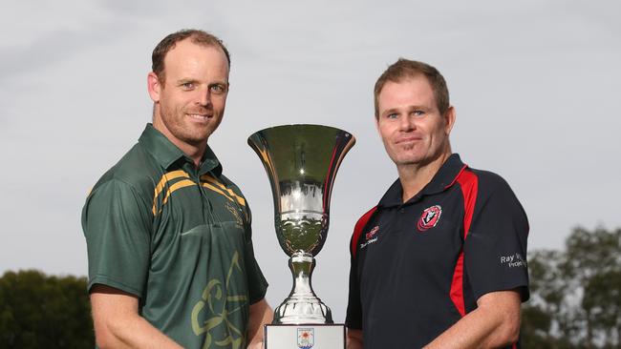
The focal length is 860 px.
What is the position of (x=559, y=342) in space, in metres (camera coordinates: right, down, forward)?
(15.19, 10.29, 52.62)

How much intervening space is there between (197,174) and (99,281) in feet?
3.12

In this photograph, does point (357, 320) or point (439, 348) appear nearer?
point (439, 348)

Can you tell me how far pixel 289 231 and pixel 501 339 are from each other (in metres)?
1.42

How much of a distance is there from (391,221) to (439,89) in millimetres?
872

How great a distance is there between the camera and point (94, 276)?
4.62 m

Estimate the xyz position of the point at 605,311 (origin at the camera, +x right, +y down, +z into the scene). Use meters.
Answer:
(17.92, 8.34, 52.44)

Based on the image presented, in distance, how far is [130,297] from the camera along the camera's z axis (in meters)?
4.64

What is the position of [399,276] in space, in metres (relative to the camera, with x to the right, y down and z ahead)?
(0.52, 0.59, 5.01)

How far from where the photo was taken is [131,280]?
4.63 m

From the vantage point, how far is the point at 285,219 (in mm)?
5301

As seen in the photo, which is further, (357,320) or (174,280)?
(357,320)

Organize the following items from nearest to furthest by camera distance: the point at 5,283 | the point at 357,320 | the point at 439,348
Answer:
the point at 439,348 → the point at 357,320 → the point at 5,283

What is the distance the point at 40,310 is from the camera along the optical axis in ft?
128

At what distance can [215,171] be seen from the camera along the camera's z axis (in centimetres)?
543

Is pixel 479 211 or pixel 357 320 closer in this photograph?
pixel 479 211

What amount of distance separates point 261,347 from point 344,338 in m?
0.51

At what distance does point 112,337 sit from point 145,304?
0.92 ft

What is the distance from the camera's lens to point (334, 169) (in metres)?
5.41

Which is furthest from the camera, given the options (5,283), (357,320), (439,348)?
(5,283)

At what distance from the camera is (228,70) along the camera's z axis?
5.25m

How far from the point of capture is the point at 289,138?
529 centimetres

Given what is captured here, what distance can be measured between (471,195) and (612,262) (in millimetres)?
54558
